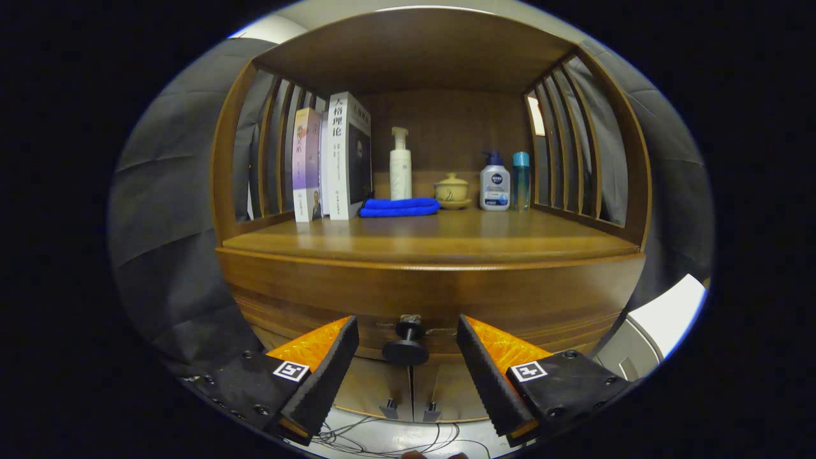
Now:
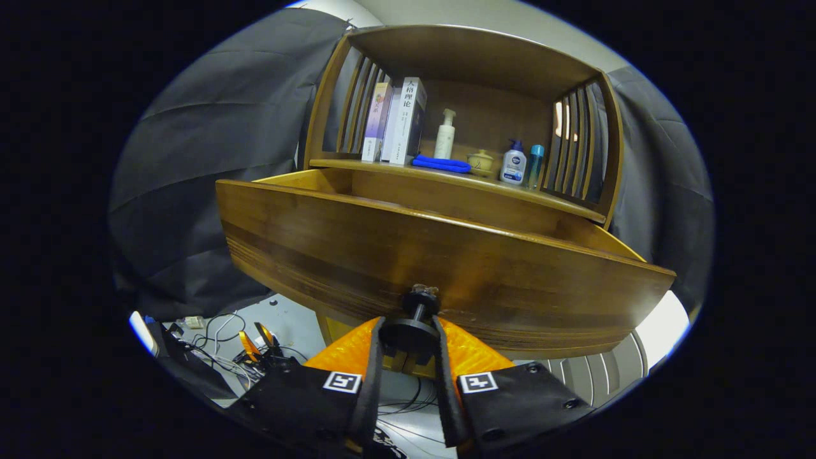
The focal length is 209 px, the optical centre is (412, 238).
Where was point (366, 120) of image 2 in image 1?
[291, 165]
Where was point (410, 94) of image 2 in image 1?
[339, 116]
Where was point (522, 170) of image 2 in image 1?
[507, 190]
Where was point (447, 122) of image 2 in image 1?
[400, 145]
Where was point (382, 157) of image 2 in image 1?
[323, 211]
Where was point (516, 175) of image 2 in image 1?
[501, 199]
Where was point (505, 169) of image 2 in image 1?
[485, 194]
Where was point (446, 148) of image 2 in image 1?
[404, 181]
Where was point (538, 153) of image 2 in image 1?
[522, 163]
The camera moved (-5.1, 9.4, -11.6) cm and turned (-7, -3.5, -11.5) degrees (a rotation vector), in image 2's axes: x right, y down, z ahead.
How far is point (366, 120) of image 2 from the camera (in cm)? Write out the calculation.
Match in image 1: (291, 165)
Lens distortion: too large to triangulate
Estimated depth ≈ 41.8 cm
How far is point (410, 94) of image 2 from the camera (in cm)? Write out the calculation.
Match in image 1: (339, 116)
Lens distortion: too large to triangulate
Estimated depth ≈ 36.8 cm
